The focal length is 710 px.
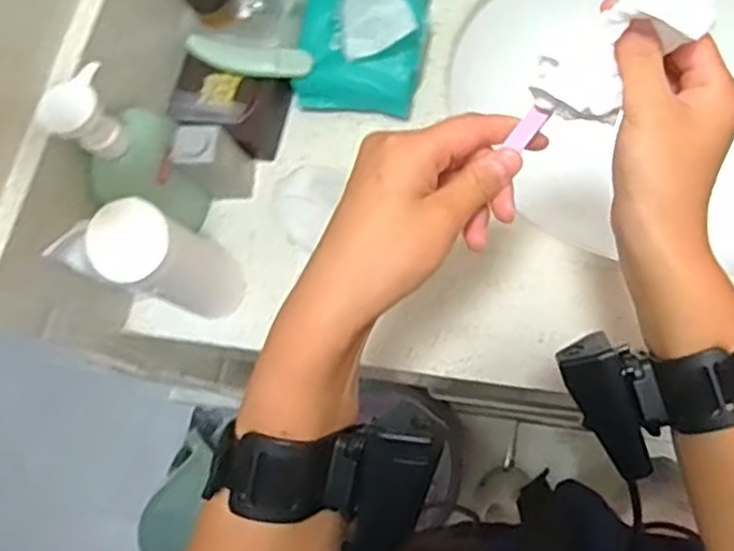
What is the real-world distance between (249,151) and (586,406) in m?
0.406

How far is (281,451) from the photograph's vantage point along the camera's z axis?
324 millimetres

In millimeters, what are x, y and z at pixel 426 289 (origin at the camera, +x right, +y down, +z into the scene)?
(54, 11, 600)

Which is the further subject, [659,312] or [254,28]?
[254,28]

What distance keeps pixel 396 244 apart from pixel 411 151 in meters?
0.041

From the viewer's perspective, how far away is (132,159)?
565mm

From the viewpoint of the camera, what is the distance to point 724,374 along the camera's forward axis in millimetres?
296

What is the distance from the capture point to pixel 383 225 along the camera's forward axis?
1.007 ft

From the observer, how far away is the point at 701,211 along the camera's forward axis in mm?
302

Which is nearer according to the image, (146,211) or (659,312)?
(659,312)

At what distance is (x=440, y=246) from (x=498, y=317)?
276 millimetres

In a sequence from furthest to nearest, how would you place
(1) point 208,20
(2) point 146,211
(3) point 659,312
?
(1) point 208,20 > (2) point 146,211 > (3) point 659,312

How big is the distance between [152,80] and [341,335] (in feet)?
1.296

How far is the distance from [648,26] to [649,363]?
0.161 metres

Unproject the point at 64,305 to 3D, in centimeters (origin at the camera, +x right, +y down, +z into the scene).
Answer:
(-21.3, 1.9, 58.7)

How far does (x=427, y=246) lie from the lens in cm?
31.3

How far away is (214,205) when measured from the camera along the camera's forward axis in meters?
0.657

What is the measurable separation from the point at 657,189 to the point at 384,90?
362 millimetres

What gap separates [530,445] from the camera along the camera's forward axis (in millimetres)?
1281

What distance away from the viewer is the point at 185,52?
656mm

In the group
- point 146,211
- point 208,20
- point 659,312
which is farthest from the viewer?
point 208,20

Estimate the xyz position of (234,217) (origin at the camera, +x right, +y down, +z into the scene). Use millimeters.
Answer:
(-109, -53, 663)
